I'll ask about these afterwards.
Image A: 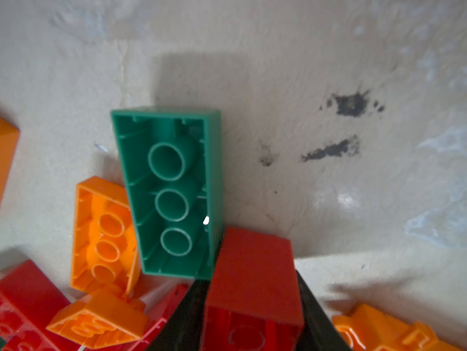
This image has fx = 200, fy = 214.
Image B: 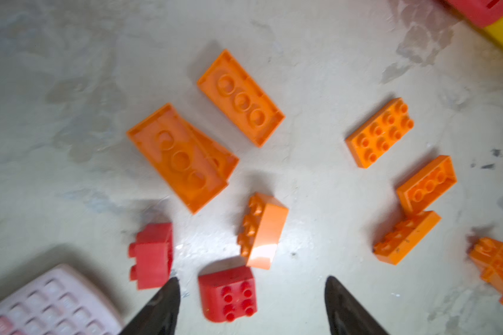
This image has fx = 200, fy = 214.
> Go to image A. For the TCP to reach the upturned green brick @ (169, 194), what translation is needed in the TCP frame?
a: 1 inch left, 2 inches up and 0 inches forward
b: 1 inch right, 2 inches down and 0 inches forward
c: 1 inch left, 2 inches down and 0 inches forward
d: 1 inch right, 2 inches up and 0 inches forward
a
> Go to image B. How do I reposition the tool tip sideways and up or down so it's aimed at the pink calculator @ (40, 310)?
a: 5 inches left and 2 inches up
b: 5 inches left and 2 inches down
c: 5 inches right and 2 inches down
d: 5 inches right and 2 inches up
b
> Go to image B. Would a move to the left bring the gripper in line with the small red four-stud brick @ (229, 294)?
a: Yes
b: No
a
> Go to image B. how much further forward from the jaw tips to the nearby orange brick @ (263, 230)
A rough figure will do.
2 inches
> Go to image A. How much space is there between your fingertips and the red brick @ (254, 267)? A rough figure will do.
1 inch
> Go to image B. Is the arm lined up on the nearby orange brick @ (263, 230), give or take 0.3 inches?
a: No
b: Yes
a
